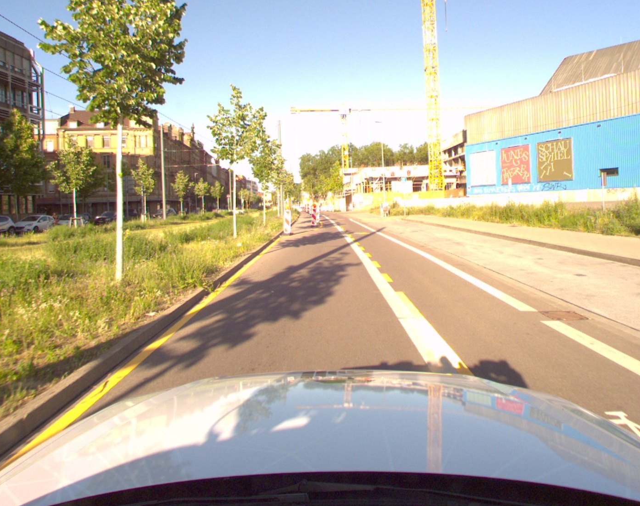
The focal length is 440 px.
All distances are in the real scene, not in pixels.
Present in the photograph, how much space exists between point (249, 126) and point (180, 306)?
1350cm

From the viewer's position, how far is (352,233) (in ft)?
73.6

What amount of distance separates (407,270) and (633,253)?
5.11 m

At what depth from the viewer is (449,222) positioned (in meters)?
25.2

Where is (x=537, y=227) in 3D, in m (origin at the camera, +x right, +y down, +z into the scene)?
(9.03, -1.09, 18.17)

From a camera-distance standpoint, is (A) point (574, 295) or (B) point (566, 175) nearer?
(A) point (574, 295)

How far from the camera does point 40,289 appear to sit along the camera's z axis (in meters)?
7.33

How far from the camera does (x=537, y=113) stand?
69.6 meters

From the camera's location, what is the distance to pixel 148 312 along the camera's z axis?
6.11 meters

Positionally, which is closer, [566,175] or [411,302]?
[411,302]

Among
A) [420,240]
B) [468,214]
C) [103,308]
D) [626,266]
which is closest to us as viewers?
[103,308]

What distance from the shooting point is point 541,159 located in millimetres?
48058

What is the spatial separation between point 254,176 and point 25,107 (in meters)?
38.0

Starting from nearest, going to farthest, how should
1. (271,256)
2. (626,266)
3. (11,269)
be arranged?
(11,269)
(626,266)
(271,256)

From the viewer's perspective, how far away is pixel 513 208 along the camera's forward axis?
71.0 feet

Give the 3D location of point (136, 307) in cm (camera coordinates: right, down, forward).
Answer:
(-257, 73, 642)

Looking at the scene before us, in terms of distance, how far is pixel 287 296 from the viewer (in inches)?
293

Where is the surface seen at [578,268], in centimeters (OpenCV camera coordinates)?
(544, 30, 929)

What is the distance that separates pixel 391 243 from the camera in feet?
54.2

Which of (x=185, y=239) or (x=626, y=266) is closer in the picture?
(x=626, y=266)

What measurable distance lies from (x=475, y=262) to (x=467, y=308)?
478cm

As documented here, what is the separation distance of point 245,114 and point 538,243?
12218 millimetres

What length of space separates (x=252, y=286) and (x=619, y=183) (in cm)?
4450
